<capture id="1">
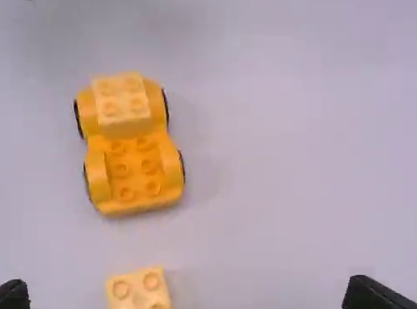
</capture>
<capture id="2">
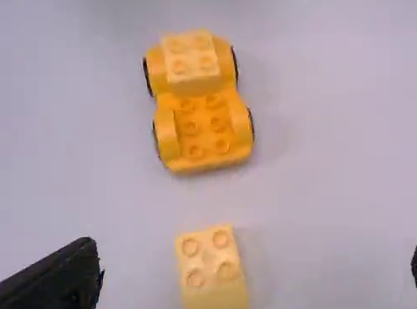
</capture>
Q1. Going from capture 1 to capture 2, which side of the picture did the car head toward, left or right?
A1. right

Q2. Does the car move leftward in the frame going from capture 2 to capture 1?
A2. yes

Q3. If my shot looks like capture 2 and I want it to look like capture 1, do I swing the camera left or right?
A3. right

